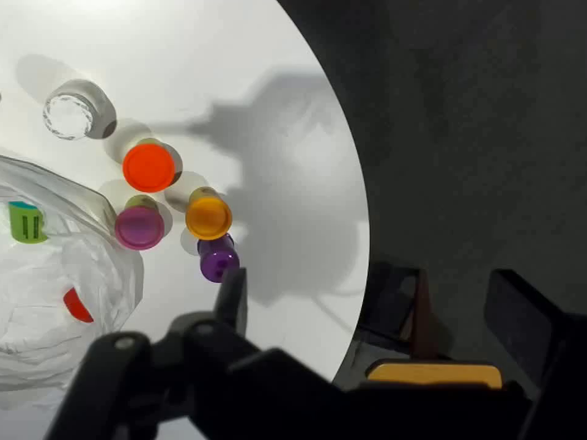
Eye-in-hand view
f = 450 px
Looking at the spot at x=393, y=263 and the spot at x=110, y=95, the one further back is the spot at x=393, y=263.
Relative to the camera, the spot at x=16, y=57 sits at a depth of 430 millimetres.
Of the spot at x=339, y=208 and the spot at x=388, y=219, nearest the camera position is the spot at x=339, y=208.
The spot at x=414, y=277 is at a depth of 1531 millimetres.
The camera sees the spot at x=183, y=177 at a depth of 518 millimetres.
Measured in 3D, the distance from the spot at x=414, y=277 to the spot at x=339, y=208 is 1033 millimetres.
